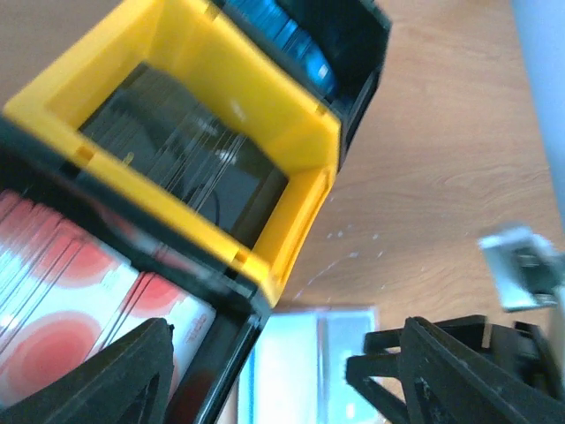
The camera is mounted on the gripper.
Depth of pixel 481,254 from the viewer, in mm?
approx. 435 mm
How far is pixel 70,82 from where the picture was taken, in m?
approx. 0.16 m
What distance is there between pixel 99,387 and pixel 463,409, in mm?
approx. 67 mm
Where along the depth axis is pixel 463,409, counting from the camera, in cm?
approx. 6 cm
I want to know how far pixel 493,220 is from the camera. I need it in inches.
approx. 18 in
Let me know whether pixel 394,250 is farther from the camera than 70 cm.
no
